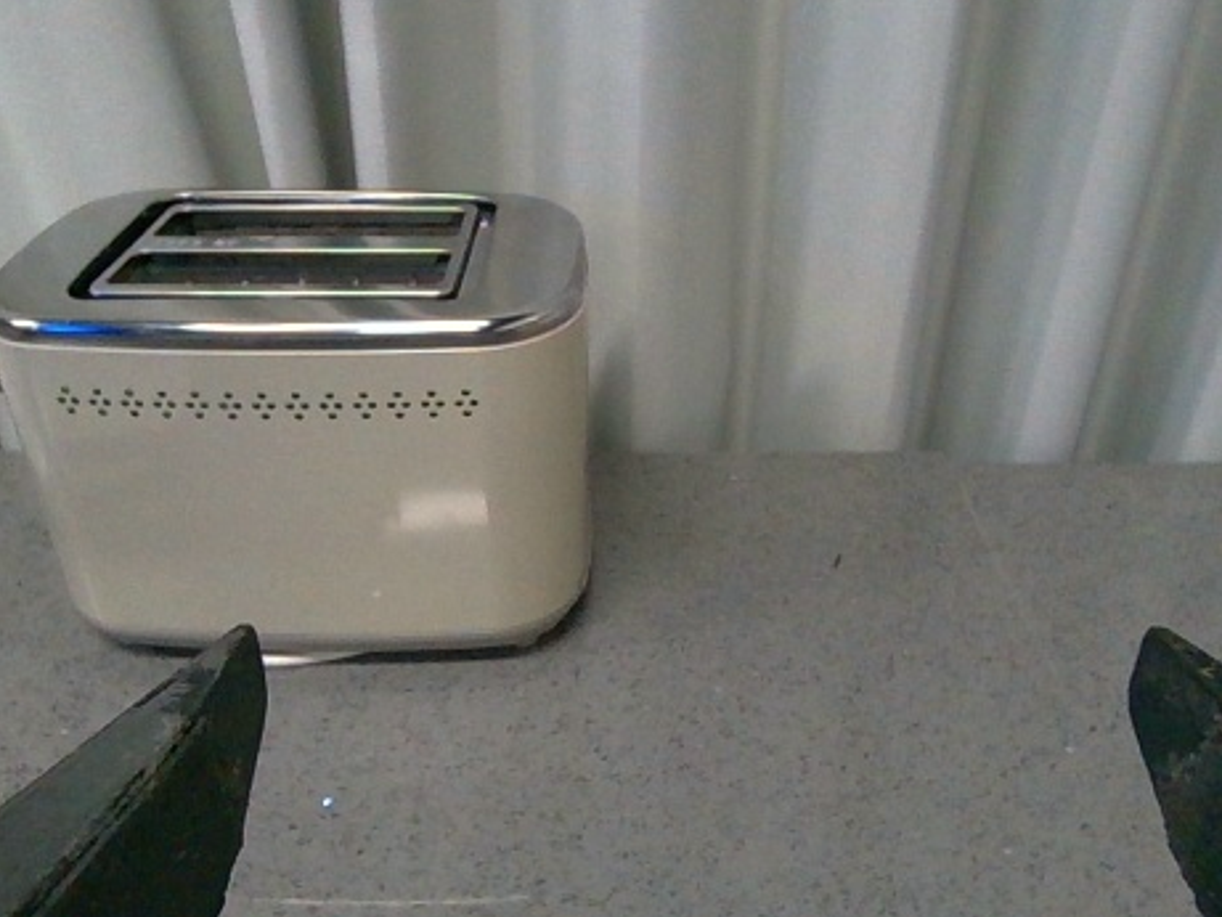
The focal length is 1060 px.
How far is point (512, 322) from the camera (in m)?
0.407
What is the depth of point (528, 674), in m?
0.491
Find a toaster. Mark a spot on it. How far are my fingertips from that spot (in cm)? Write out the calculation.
Where the fingertips would meet: at (672, 656), depth ≈ 10.0 cm
Toaster: at (303, 406), depth ≈ 41.6 cm
Forward = object depth - fingertip depth = 41.6 - 10.0 = 31.6 cm
Right of the fingertips ≈ -12.1 cm
Down from the fingertips ≈ -2.7 cm
Distance = √(forward² + right² + down²) = √(31.6² + (-12.1)² + (-2.7)²) = 33.9 cm
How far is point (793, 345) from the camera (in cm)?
66.2
